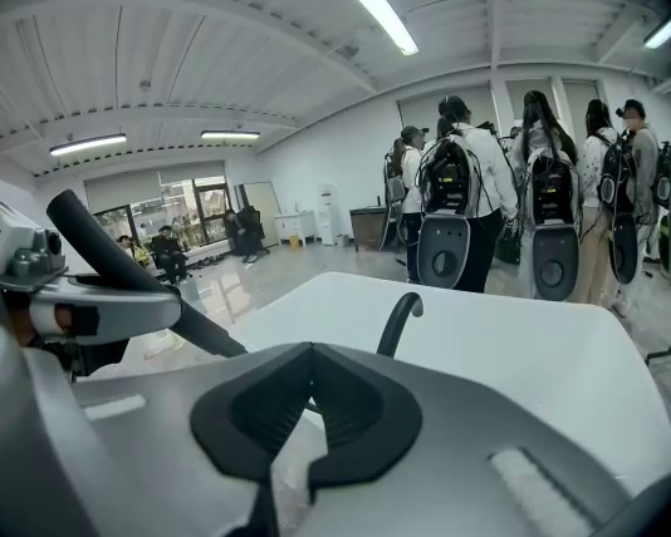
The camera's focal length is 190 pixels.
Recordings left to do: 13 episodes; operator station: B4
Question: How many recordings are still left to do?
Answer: 13 episodes

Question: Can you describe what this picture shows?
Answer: A wide-angle view over grey and black equipment and a smooth white surface shows a bright room where several people stand wearing bulky backpack devices while others sit near the windows.

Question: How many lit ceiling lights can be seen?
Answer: Four lit ceiling lights can be seen.

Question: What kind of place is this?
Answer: A large white indoor room

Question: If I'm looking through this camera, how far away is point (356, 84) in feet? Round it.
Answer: Approximately 7 feet.

